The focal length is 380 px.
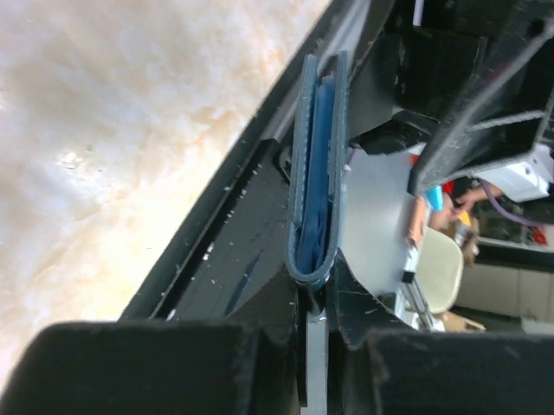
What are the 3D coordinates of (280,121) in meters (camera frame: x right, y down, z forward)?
(0.005, -0.096, 0.419)

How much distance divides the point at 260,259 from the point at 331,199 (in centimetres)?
30.8

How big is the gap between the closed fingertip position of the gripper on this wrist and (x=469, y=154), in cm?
9.2

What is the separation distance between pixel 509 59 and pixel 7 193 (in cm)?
26.4

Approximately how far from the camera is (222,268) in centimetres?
36.2

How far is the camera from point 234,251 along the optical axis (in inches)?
14.67

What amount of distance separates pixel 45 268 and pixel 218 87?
198mm

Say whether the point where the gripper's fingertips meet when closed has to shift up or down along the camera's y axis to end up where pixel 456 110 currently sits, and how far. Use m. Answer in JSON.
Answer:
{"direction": "up", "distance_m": 0.061}

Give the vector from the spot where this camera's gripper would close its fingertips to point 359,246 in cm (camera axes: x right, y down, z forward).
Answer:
(12.2, 4.6, 46.2)

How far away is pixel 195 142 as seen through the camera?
32.8 cm

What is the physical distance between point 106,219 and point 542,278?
4.986 metres

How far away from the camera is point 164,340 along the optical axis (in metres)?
0.034

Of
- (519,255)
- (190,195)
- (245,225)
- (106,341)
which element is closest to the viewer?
(106,341)

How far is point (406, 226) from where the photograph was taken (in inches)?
31.60

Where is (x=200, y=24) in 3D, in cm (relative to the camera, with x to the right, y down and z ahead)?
(-6.4, -15.4, 32.2)

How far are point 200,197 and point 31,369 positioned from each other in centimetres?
31.0

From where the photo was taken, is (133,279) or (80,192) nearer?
(80,192)

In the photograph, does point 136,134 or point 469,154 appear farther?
point 136,134

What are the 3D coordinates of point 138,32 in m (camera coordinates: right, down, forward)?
(-0.099, -0.126, 0.278)

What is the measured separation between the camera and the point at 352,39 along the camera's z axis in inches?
21.49

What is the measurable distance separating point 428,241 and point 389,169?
906mm

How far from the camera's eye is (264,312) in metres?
0.082

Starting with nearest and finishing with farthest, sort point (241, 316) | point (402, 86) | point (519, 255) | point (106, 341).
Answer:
1. point (106, 341)
2. point (241, 316)
3. point (402, 86)
4. point (519, 255)

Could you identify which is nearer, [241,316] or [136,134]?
[241,316]

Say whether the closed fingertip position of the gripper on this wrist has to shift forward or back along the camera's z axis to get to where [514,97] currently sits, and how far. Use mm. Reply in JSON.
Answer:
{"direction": "forward", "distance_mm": 21}

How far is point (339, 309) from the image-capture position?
0.083 m

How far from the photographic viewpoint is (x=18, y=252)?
9.07 inches
